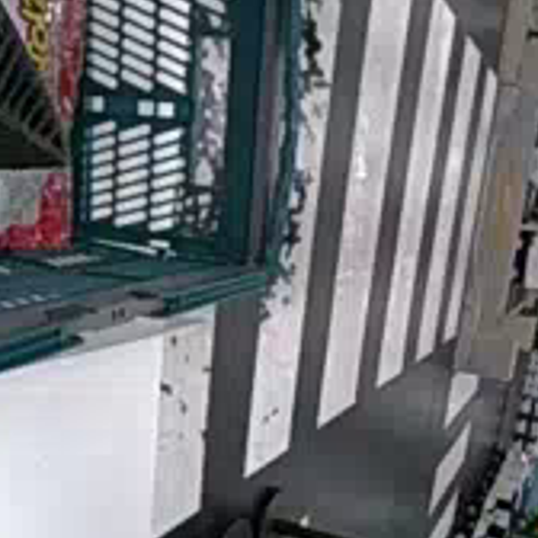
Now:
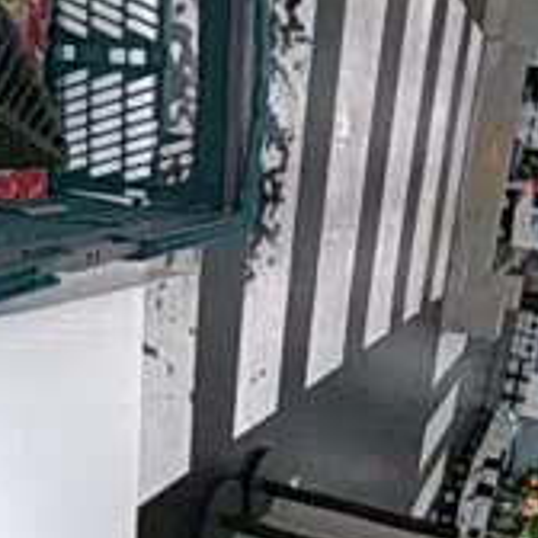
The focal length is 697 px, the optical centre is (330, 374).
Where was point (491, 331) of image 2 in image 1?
[504, 372]
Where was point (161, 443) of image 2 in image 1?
[173, 482]
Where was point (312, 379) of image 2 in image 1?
[324, 418]
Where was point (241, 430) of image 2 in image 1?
[252, 469]
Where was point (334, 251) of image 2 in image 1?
[348, 291]
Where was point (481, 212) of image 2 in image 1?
[495, 254]
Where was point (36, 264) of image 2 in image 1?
[60, 325]
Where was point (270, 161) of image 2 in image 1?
[287, 202]
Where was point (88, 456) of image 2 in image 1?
[101, 505]
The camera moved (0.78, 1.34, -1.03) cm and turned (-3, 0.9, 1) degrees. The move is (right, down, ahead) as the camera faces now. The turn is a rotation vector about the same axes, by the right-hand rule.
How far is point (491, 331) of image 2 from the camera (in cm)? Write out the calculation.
Match in image 1: (504, 372)
Lens distortion: small
Without the rotation = (504, 372) rotated by (3, -0.9, -1) degrees = (492, 333)
Shift in y = 333 - 331 = 2 px, too small to triangulate
Depth by eye ~ 666.7 cm
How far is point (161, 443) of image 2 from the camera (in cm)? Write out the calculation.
Match in image 1: (173, 482)
Lens distortion: small
Without the rotation = (173, 482) rotated by (3, -0.9, -1) degrees = (164, 448)
Shift in y = 448 - 443 = 5 px, too small to triangulate
Depth by eye ~ 221.4 cm
